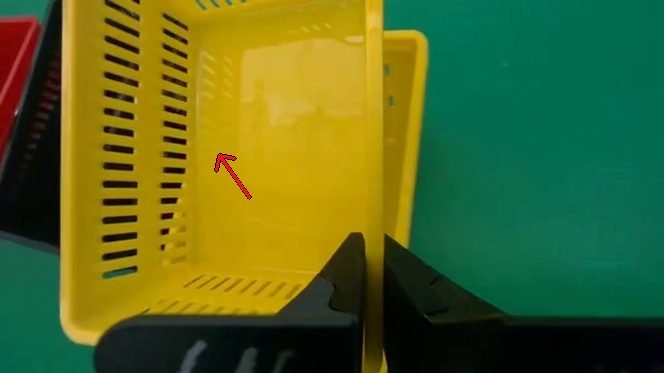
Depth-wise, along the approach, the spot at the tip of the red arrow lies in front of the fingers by 6 cm.
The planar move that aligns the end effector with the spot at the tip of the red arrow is 6 cm to the left and 1 cm up.
